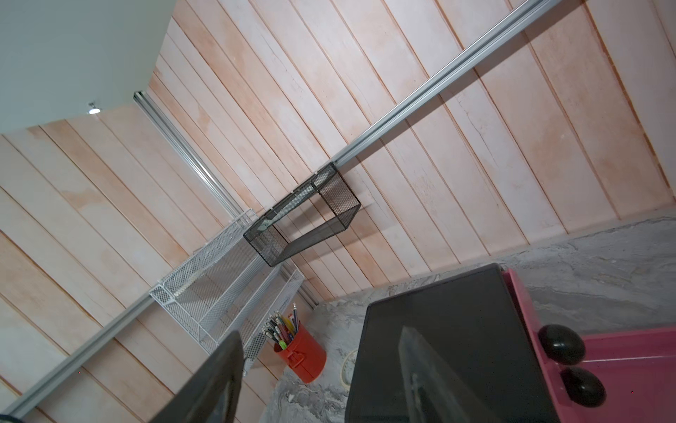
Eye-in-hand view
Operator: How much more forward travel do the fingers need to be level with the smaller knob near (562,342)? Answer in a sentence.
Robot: The smaller knob near (562,342) is 8 cm ahead.
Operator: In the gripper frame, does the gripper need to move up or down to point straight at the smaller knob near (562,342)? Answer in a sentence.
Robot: In the end effector's frame, pointing straight at the smaller knob near (562,342) requires the gripper to move down.
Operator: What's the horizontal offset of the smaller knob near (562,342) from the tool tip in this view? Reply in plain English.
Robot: 21 cm right to line up with the smaller knob near (562,342).
